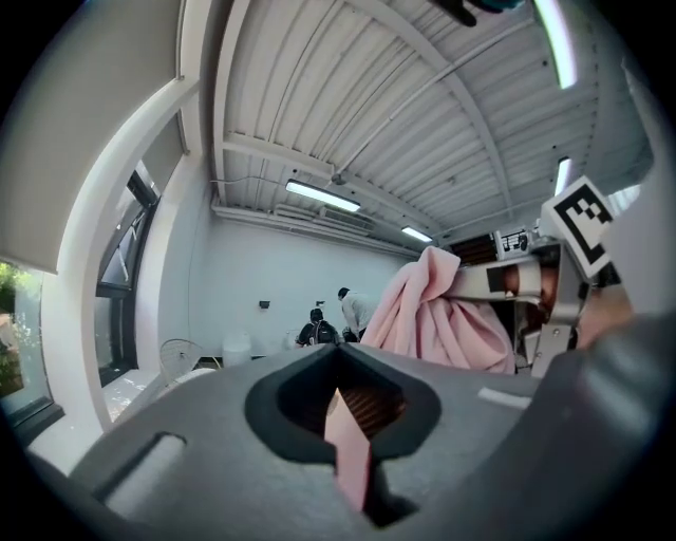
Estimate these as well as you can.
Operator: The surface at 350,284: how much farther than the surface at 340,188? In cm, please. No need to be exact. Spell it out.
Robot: One hundred forty centimetres
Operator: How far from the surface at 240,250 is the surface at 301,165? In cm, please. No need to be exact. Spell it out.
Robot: One hundred ninety-three centimetres
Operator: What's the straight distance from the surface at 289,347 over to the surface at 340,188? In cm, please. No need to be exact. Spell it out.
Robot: Two hundred eighty-nine centimetres
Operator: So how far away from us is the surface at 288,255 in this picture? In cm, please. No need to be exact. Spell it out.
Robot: Three hundred twenty-four centimetres
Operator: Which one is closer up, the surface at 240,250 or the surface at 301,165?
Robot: The surface at 301,165
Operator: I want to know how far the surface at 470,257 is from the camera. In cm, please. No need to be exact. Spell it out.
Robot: Four hundred thirty-seven centimetres
